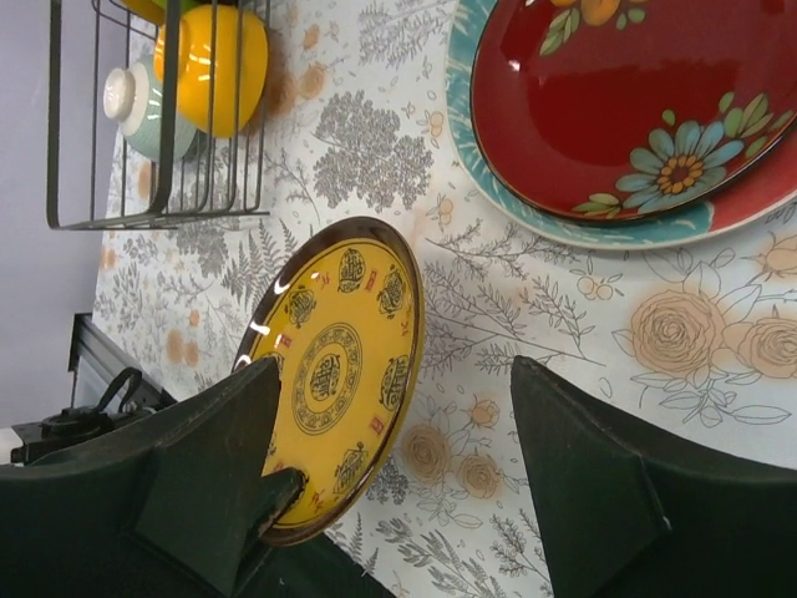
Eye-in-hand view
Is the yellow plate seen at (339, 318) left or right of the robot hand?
Left.

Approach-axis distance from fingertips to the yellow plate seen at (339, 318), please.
7.1cm.

